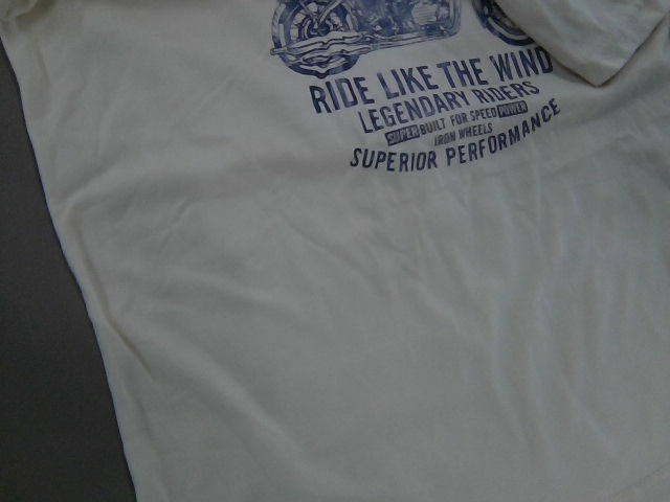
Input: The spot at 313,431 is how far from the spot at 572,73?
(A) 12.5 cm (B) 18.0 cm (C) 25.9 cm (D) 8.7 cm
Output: (C)
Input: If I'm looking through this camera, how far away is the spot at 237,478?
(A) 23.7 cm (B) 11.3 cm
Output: (A)
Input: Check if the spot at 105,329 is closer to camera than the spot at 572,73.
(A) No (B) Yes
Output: (B)
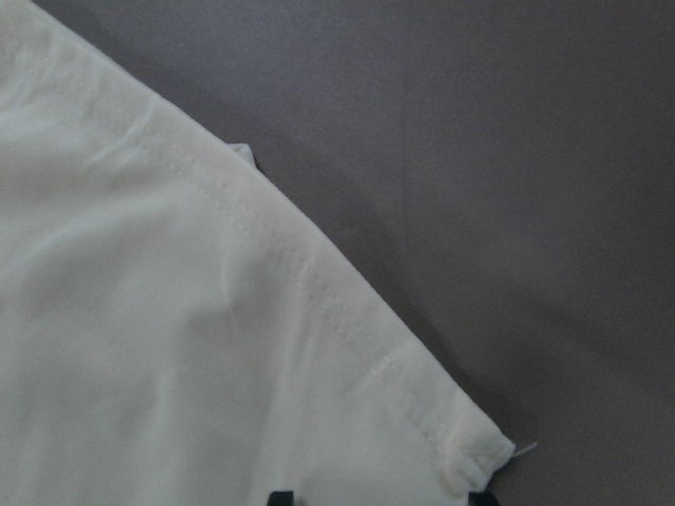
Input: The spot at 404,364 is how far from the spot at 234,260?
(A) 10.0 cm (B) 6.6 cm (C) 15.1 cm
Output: (B)
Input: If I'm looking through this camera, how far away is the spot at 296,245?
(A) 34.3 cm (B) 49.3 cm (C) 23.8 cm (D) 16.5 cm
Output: (D)
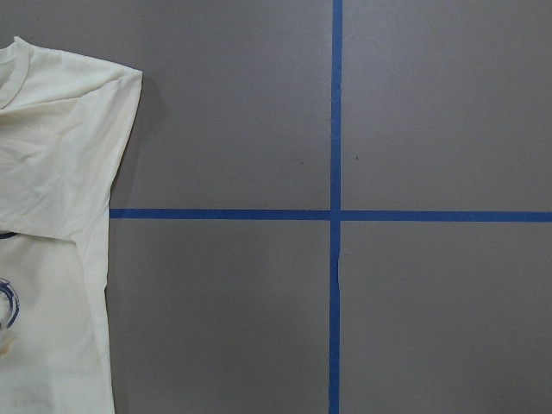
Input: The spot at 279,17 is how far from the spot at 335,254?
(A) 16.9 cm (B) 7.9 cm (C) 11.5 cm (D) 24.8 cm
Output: (D)
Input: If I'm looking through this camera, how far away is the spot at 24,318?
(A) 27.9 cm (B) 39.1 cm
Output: (B)
